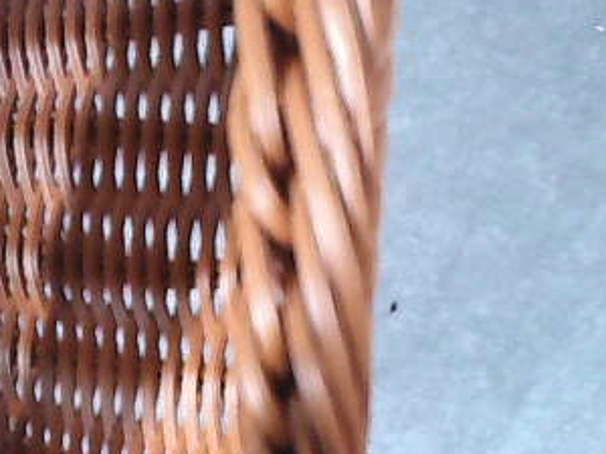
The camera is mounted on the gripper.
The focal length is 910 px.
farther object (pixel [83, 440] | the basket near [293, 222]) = pixel [83, 440]
